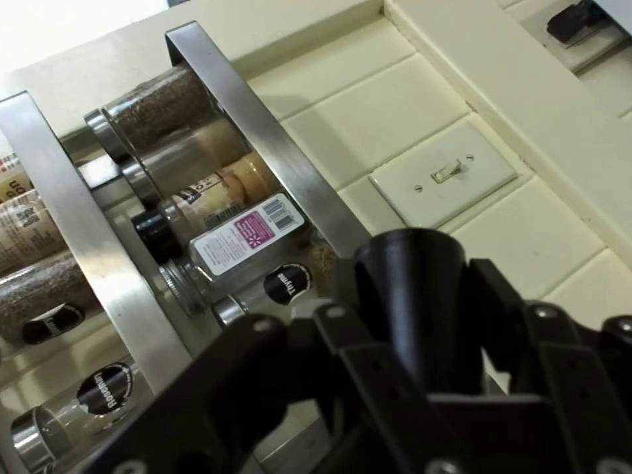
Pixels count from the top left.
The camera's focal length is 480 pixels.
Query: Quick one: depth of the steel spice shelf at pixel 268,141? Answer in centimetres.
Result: About 31.2 cm.
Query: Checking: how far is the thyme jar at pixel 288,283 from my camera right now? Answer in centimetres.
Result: About 30.3 cm.
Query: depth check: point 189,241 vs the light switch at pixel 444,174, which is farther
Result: The light switch at pixel 444,174.
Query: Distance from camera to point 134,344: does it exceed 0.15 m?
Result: Yes.
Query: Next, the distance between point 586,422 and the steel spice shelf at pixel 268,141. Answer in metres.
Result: About 0.262 m.
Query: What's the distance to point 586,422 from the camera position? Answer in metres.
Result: About 0.078 m.
